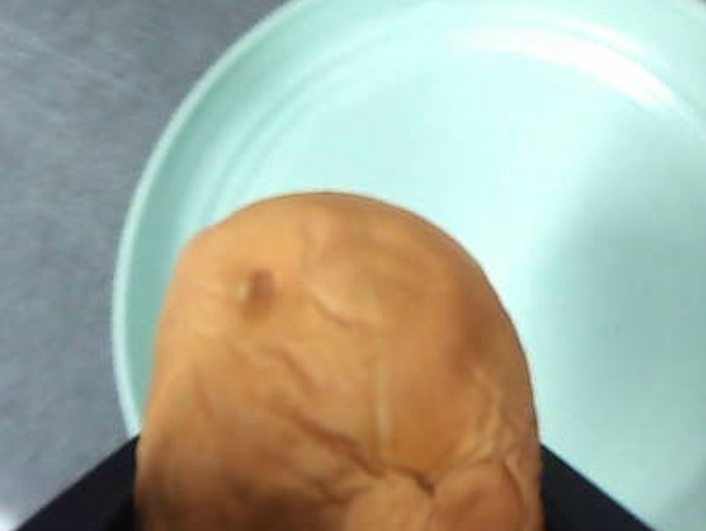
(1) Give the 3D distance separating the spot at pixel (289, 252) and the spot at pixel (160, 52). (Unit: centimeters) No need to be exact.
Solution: about 21 centimeters
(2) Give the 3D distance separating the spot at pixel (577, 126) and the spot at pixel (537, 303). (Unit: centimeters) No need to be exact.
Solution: about 5 centimeters
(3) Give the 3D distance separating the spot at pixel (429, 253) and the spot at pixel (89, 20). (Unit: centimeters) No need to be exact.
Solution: about 23 centimeters
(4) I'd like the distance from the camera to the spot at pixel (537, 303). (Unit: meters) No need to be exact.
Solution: about 0.23 meters
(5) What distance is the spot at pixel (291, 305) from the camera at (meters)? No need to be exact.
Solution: about 0.09 meters
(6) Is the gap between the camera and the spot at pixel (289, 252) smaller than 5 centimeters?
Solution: no
